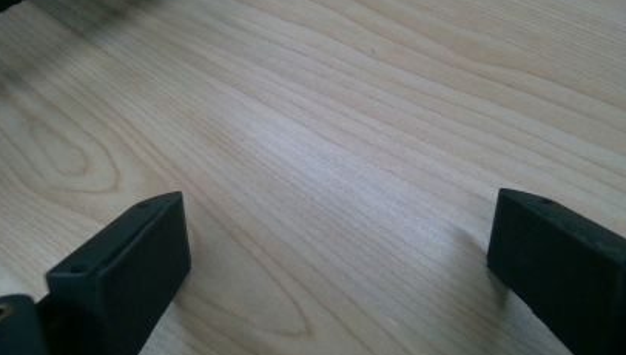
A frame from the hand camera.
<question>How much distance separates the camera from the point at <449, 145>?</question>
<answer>Roughly 14.5 cm from the viewpoint.</answer>
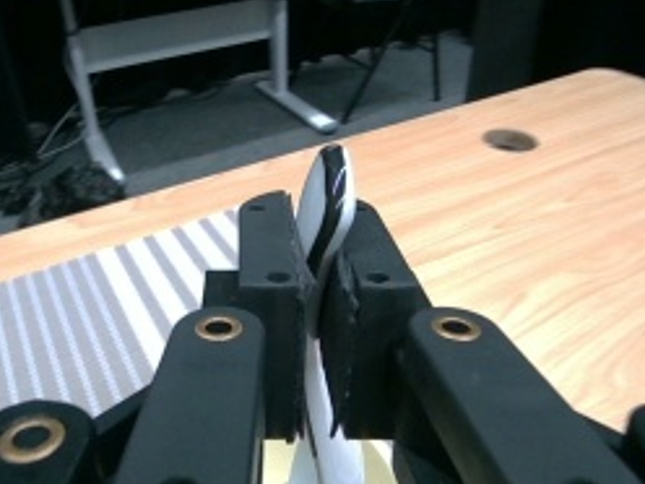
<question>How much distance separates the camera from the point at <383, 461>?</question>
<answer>Roughly 24.6 cm from the viewpoint.</answer>
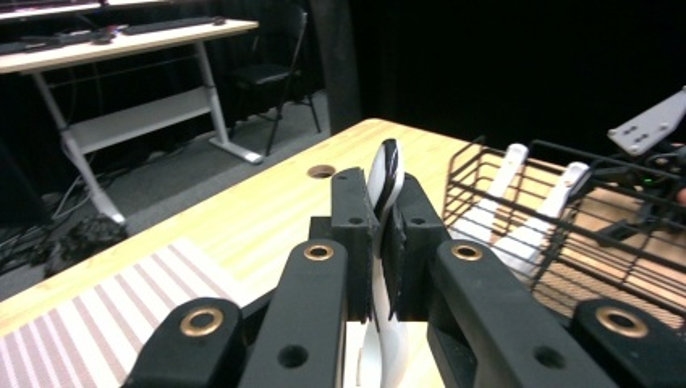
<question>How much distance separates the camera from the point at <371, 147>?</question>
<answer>Roughly 67.7 cm from the viewpoint.</answer>
